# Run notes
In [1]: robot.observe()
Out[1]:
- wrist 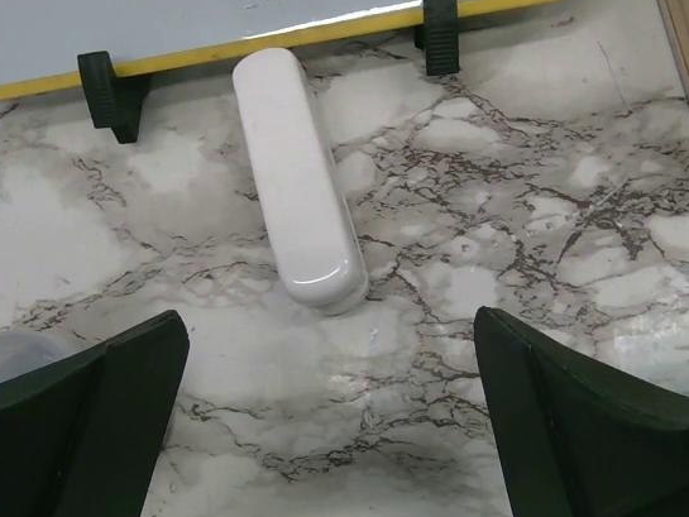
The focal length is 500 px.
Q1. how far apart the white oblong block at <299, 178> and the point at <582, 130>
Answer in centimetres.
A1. My estimate is 11.9cm.

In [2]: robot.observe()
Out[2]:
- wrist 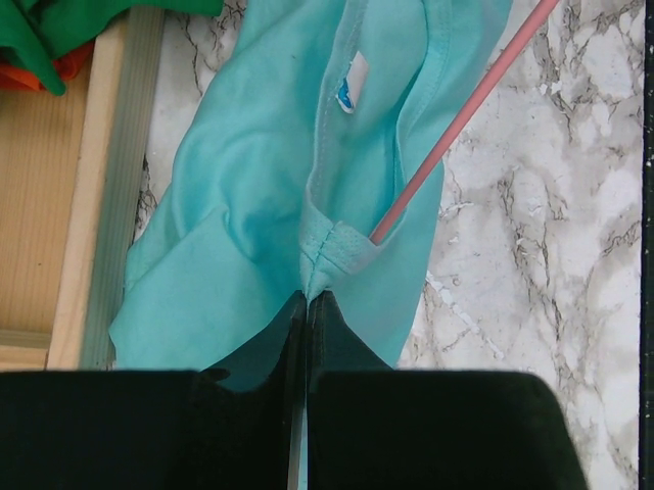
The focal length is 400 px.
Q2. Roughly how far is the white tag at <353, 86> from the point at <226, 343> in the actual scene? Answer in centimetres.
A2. Just about 15.7cm.

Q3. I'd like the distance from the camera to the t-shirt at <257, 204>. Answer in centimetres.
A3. 22.4cm, roughly.

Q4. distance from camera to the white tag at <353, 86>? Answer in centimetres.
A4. I'd say 21.8cm.

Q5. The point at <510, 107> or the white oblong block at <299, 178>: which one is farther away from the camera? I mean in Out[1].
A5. Farther: the point at <510, 107>

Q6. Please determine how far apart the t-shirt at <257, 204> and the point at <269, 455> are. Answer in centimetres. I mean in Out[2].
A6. roughly 17.6cm

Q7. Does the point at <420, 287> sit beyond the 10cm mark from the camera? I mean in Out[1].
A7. yes

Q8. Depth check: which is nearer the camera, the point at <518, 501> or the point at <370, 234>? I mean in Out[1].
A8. The point at <518, 501> is nearer the lens.

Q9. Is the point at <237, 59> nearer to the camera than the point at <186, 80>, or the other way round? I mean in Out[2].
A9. Should be the point at <237, 59>.

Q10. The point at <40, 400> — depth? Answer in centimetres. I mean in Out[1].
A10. I'd estimate 8.1cm.

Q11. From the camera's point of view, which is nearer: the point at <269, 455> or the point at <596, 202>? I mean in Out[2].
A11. It looks like the point at <269, 455> is nearer.

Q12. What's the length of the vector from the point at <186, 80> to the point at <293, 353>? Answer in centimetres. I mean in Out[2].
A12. Somewhere around 25.9cm.

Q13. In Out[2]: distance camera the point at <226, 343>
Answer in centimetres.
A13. Roughly 21.8cm.

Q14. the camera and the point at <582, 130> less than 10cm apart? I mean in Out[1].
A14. no

